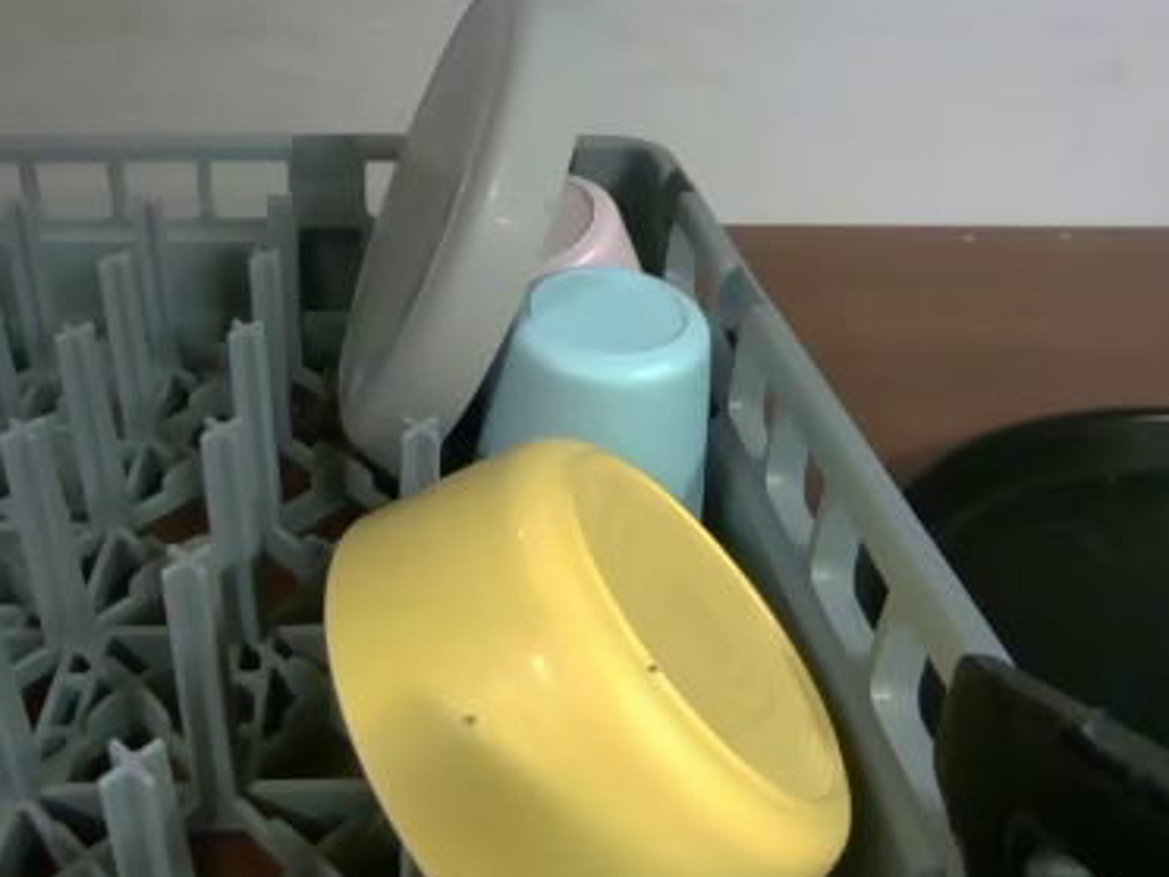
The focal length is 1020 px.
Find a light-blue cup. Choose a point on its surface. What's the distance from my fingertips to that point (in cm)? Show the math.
Where the fingertips would meet: at (434, 718), depth ≈ 9.5 cm
Light-blue cup: at (601, 385), depth ≈ 26.6 cm
Ahead = object depth − fingertip depth = 26.6 − 9.5 = 17.1 cm
Right of the fingertips ≈ 4.2 cm
Down from the fingertips ≈ -2.7 cm
Distance = √(ahead² + right² + down²) = √(17.1² + 4.2² + (-2.7)²) = 17.8 cm
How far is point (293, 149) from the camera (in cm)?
45.3
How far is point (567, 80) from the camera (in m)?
0.269
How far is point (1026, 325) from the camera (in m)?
0.525
